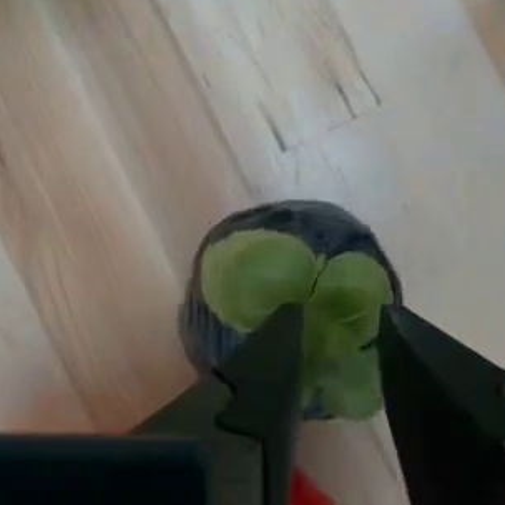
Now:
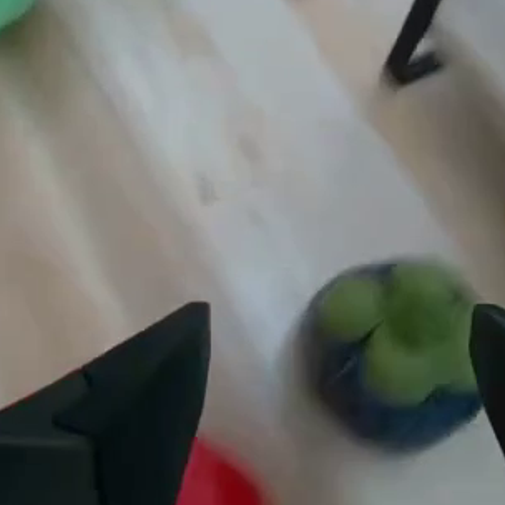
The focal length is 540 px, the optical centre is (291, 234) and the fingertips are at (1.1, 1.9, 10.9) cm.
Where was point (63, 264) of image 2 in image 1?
[115, 222]
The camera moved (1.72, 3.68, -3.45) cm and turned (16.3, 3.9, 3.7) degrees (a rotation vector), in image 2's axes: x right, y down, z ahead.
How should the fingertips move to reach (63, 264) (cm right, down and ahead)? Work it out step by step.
Match in image 1: (115, 222)
Lens distortion: small
Corrected for the turn = (115, 222) rotated by (-16.3, -3.9, -3.7) degrees = (70, 394)
Disparity in y = 394 - 264 = 130 px
Pixels from centre = 394 - 234 = 160 px
Depth = (focal length · move down - pixels from centre · move ahead) / disparity = (540 · 3.68 - 160 · (-3.45)) / 130 = (1987.2 - (-552)) / 130 = 2539.2 / 130 = 19.5 cm
Right of the camera = (x - centre x) · depth / focal length = (63 - 291) · 19.5 / 540 = -8.2 cm
Down from the camera = (y - centre y) · depth / focal length = (264 - 234) · 19.5 / 540 = 1.1 cm
Offset = (right, down, depth) - fingertips = (-8.2, 1.1, 19.5) - (1.1, 1.9, 10.9) = (-9.3, -0.8, 8.6) cm
Between the fingers? no
